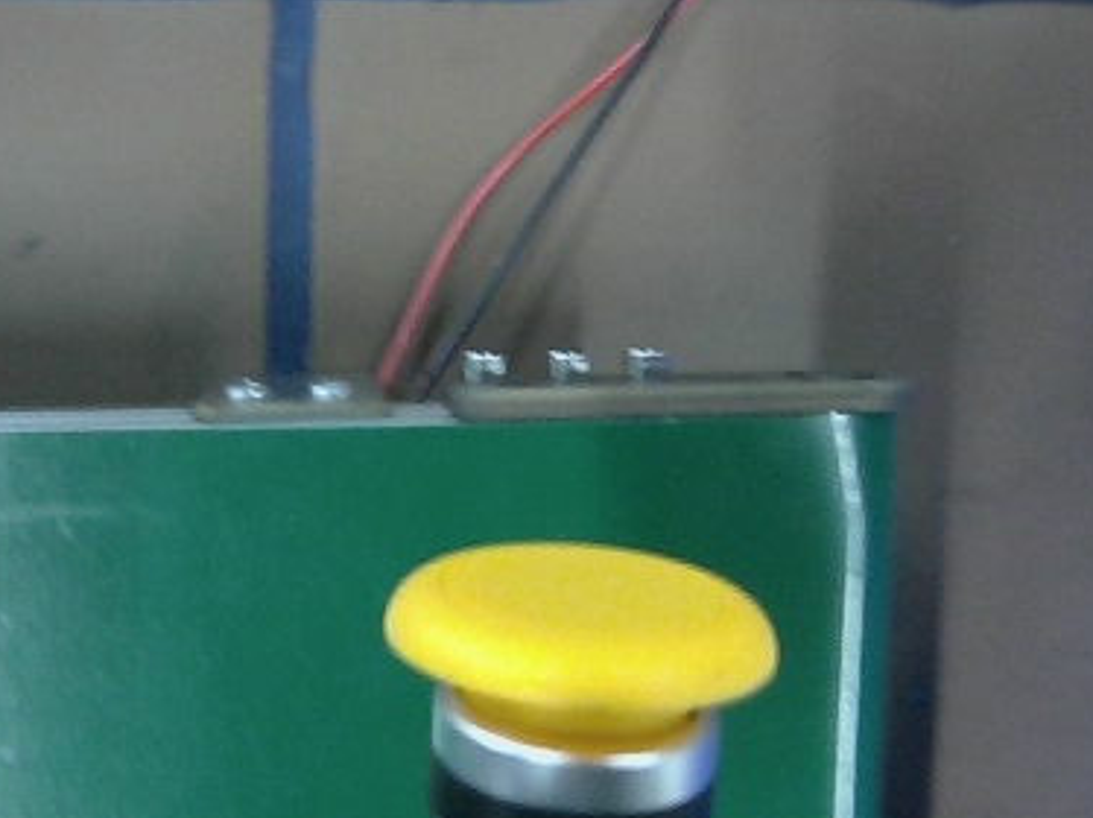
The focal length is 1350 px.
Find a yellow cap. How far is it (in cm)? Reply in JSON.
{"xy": [588, 647], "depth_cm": 14.3}
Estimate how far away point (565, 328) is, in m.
0.30
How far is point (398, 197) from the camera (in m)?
0.30
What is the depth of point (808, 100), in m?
0.30
